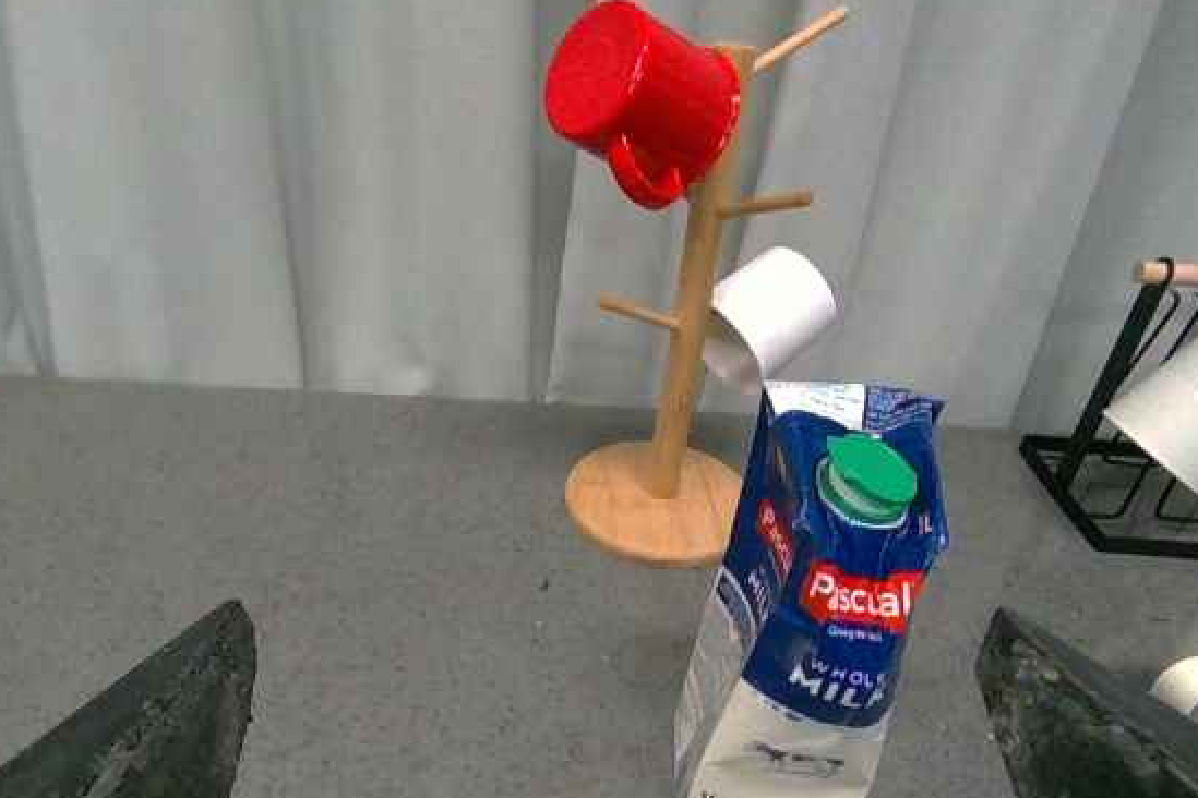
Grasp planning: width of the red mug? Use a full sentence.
To fit around the red mug, the fingers should spread 9.2 cm.
